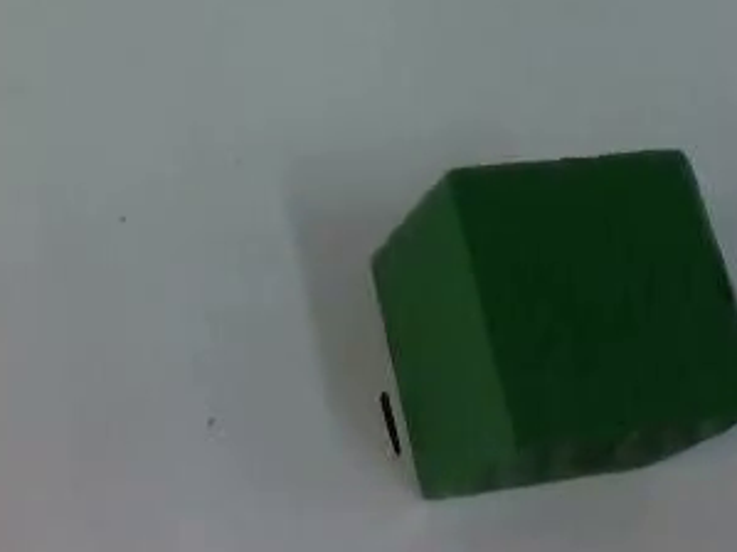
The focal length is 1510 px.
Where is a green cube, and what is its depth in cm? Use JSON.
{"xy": [568, 316], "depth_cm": 26.7}
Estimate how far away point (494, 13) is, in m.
0.360
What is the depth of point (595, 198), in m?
0.278
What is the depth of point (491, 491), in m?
0.285
